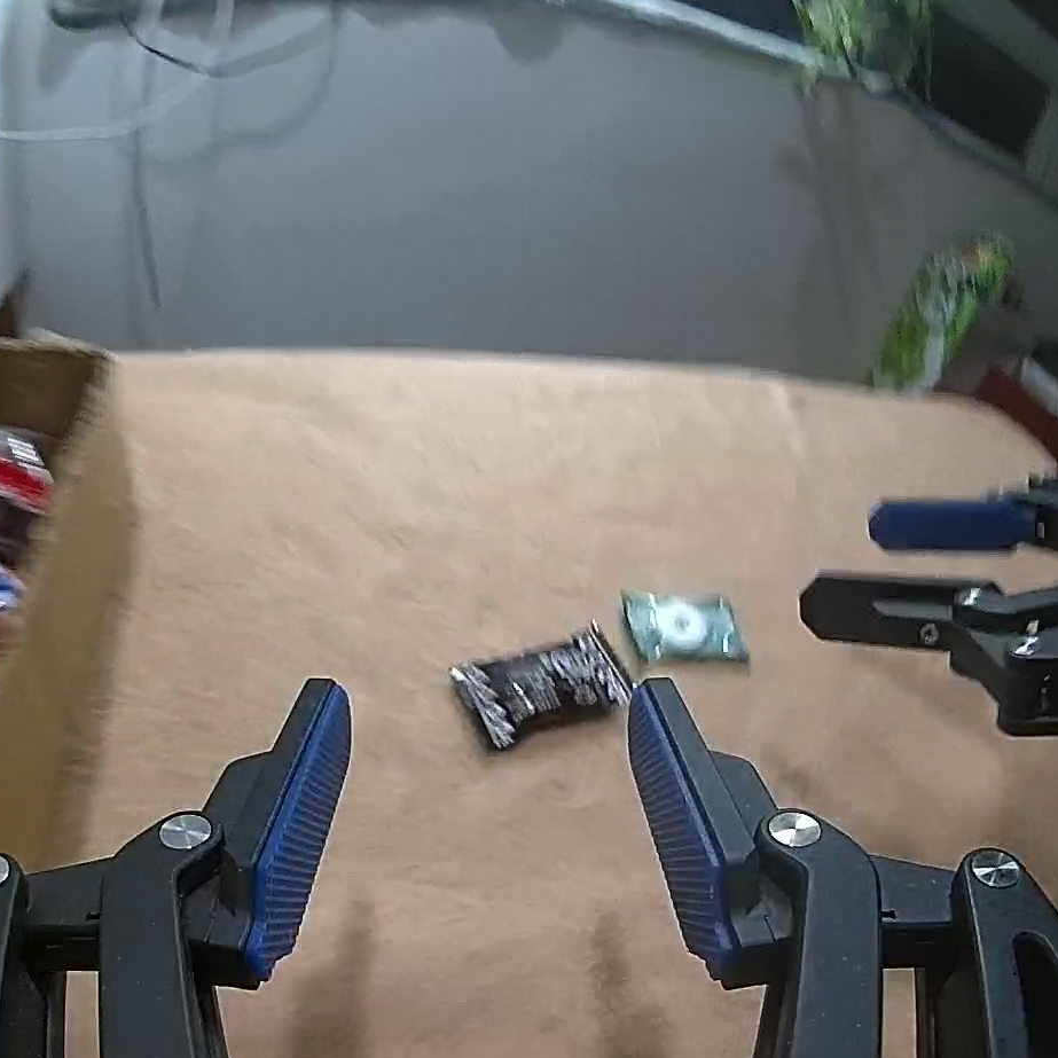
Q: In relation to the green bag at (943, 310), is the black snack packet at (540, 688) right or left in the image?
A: left
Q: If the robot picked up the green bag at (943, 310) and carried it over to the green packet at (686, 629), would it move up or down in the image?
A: down
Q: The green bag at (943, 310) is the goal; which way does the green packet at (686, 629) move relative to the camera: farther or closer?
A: farther
